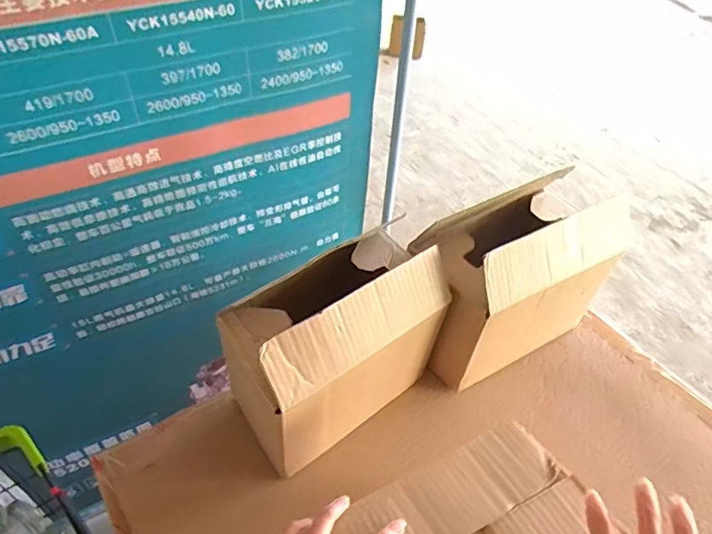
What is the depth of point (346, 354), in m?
0.512
